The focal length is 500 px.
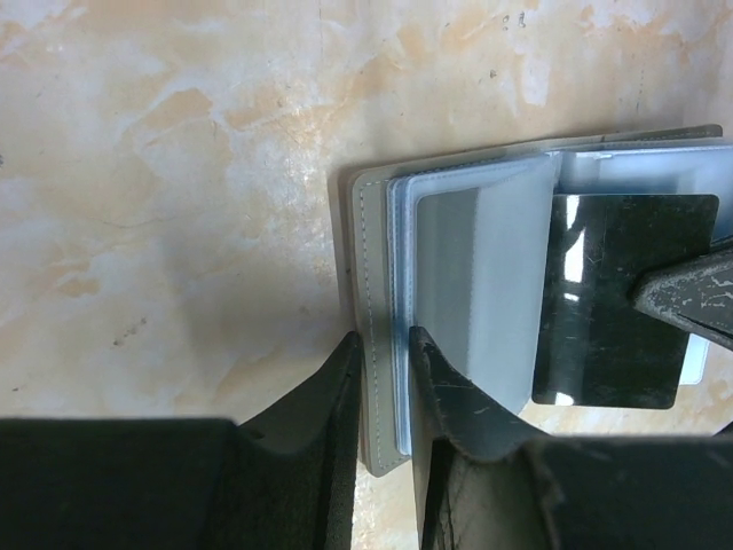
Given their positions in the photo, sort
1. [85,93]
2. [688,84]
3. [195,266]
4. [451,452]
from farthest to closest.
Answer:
[688,84] → [195,266] → [85,93] → [451,452]

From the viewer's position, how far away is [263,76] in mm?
118

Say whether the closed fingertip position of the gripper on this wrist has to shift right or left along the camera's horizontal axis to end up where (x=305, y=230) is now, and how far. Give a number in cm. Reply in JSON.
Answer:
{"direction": "left", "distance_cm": 2.2}

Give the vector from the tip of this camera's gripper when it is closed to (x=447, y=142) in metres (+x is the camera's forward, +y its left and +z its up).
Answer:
(0.001, -0.019, 0.060)

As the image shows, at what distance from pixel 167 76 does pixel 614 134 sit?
15.7 cm

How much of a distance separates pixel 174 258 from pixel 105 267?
0.58 inches

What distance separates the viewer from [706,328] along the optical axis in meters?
0.162

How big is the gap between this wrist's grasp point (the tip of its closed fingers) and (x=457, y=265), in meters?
0.032

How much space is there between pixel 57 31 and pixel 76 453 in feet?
0.314

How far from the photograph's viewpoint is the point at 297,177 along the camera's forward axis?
0.130 m

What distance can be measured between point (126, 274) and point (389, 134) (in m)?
0.077

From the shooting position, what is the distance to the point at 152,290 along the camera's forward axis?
0.120 metres

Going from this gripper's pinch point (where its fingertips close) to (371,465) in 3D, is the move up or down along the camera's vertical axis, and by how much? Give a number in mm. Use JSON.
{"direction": "down", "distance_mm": 45}

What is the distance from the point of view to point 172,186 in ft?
0.378

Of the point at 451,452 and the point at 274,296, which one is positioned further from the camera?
the point at 274,296

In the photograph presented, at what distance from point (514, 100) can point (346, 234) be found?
0.072 meters

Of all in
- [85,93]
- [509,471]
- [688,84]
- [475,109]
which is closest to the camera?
[509,471]

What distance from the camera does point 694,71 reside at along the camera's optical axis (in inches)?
8.01

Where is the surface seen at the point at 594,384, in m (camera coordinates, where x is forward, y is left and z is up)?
(0.184, -0.087, -0.042)

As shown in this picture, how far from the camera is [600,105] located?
0.180m

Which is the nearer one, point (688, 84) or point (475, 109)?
point (475, 109)

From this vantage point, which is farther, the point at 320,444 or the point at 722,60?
the point at 722,60

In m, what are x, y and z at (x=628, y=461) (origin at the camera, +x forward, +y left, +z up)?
(0.031, -0.017, -0.012)

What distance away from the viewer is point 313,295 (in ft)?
0.466

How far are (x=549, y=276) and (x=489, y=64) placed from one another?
0.246ft

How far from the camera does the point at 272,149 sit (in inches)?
4.89

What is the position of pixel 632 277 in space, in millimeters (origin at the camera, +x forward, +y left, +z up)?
(169, -93, -1)
